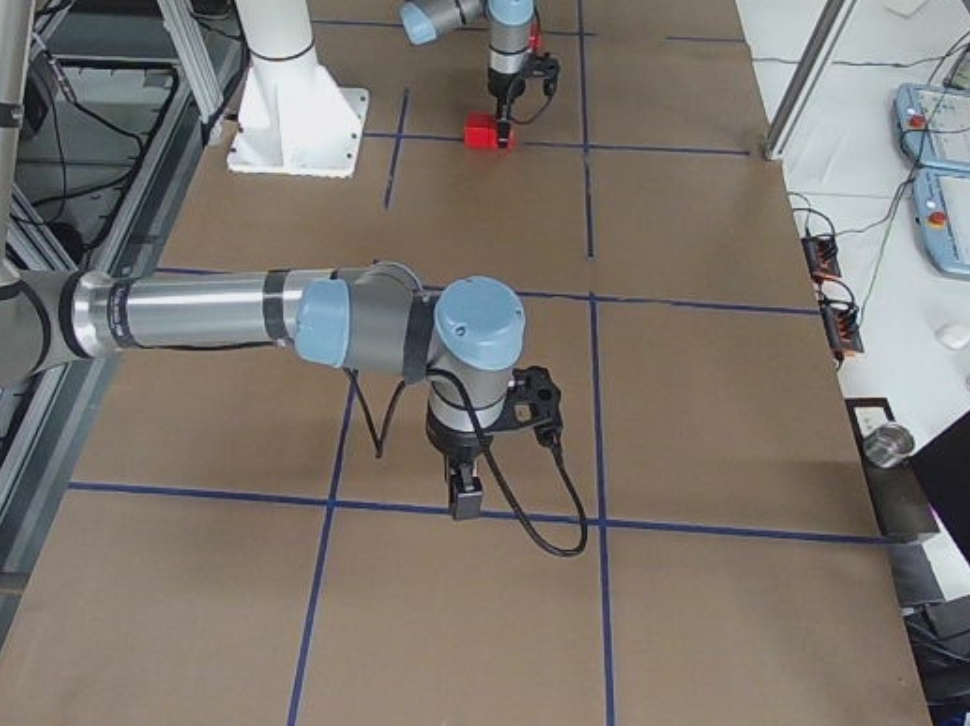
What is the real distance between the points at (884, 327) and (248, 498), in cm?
119.0
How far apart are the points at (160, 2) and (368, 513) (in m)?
0.966
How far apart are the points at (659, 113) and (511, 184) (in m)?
0.402
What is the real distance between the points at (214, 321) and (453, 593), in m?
0.506
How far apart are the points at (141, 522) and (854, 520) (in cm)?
103.5
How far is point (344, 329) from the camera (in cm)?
58.1
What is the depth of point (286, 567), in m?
0.973
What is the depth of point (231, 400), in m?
1.121
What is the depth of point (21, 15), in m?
0.565
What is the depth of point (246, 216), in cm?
135.1
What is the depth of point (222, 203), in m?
1.366
